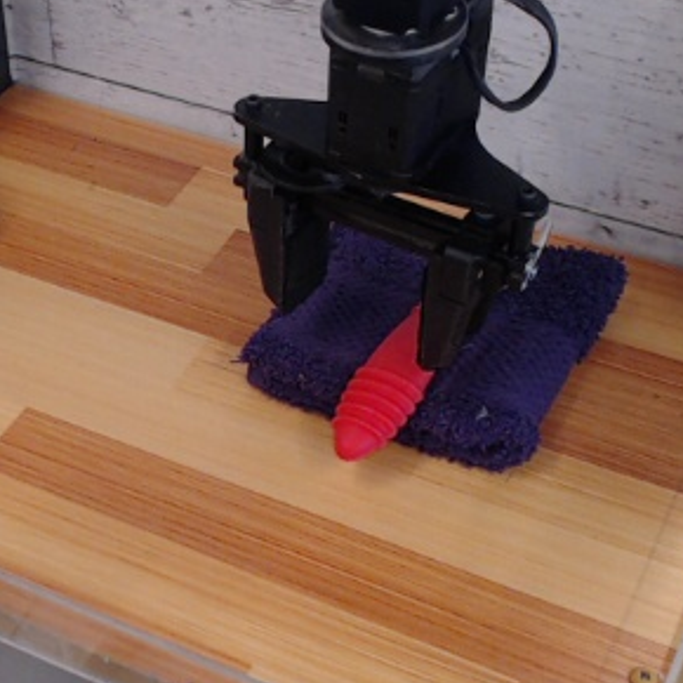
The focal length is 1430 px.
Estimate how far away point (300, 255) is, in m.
0.464
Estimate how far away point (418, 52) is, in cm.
38.0
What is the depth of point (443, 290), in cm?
42.2
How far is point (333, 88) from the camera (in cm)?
40.6
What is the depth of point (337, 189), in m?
0.441
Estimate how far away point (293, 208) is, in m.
0.444
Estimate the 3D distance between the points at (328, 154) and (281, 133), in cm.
1.9
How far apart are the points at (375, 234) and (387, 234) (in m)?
0.004
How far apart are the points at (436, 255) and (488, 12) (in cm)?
7.0
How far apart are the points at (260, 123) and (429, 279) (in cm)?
7.1
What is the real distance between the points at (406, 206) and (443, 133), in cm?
2.6
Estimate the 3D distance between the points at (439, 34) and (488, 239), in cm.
6.2
